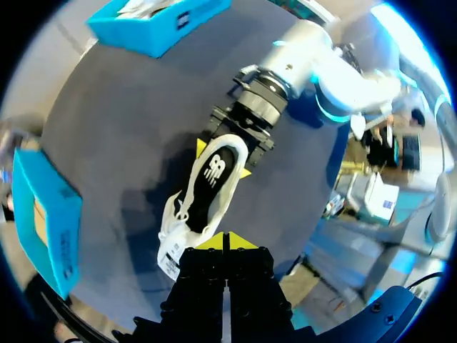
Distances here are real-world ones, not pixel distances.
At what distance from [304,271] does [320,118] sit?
1809 millimetres

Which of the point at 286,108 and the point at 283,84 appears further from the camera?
the point at 286,108

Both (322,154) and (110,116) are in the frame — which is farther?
(322,154)

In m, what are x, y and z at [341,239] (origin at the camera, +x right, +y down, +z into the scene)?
(0.539, 0.302, 0.512)

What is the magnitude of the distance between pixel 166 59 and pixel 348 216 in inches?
54.88

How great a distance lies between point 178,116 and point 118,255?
0.388 m

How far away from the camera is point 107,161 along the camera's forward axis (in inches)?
10.56

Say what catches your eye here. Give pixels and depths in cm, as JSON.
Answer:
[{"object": "dark insole", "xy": [212, 179], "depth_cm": 28.8}]

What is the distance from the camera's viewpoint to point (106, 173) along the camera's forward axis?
10.59 inches

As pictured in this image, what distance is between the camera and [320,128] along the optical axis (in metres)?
0.385

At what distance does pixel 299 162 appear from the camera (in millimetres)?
372

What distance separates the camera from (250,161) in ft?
0.913

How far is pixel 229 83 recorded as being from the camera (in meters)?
0.319

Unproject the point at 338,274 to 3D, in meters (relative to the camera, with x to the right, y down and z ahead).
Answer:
(0.504, 0.453, 0.430)

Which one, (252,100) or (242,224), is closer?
(252,100)

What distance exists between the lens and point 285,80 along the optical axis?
0.645ft

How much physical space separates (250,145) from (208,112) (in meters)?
0.119

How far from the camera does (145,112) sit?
28.2 cm
